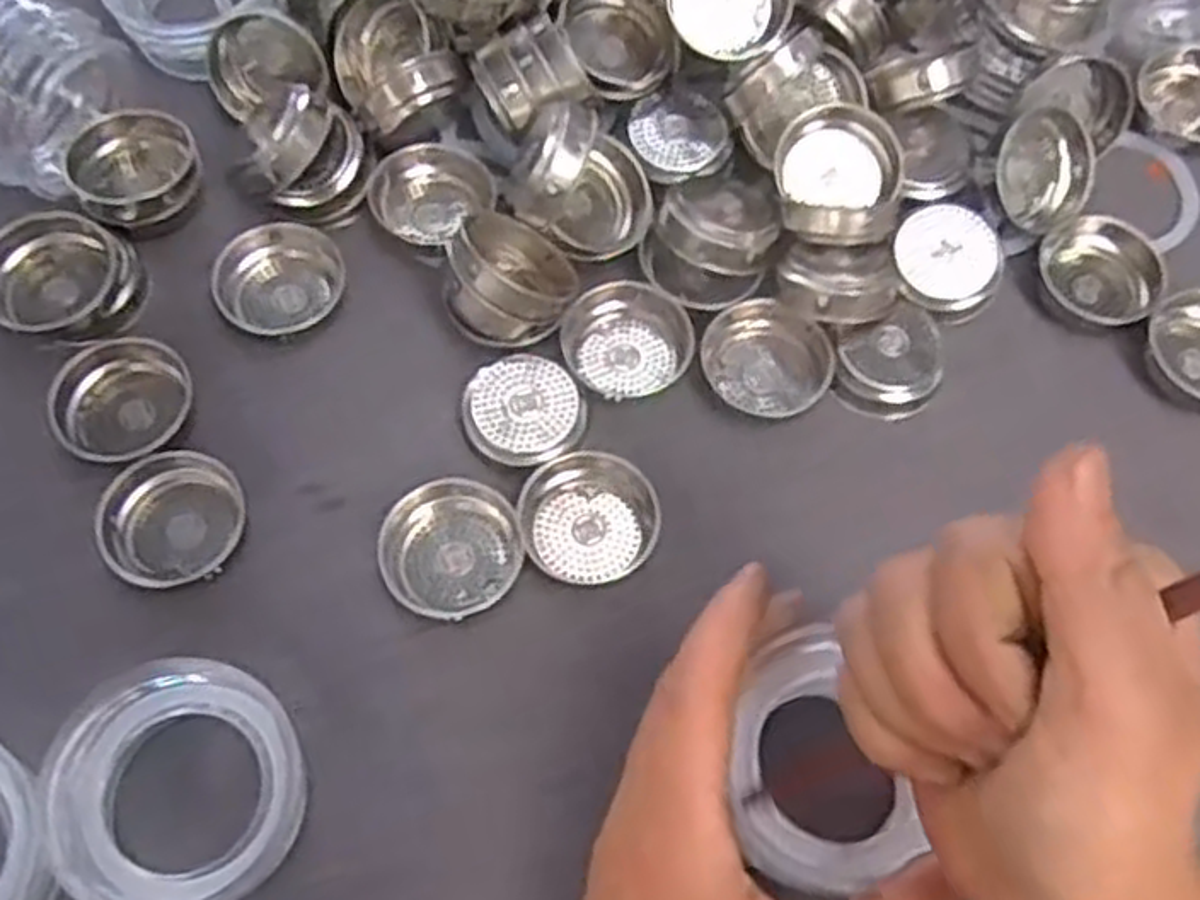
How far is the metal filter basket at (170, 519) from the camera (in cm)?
36.9
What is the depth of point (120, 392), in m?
0.378
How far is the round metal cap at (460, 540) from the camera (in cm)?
36.4
